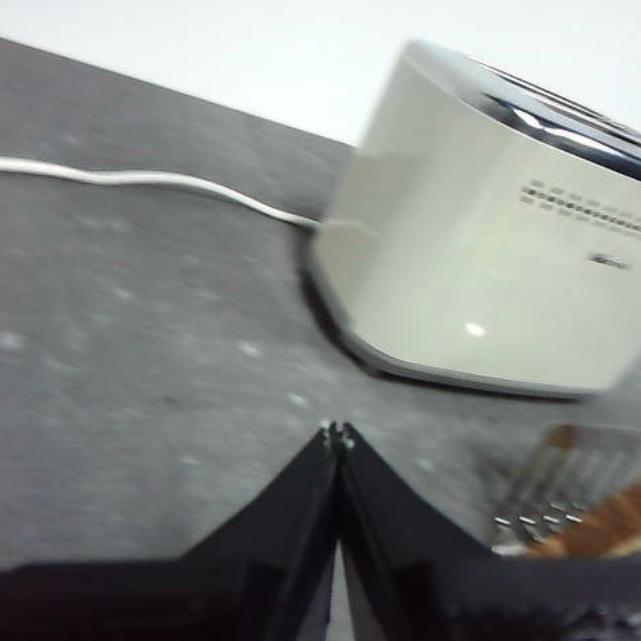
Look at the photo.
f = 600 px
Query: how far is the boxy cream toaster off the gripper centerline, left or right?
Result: About 9.3 centimeters to the right, I think.
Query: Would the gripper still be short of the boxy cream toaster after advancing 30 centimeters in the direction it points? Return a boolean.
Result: false
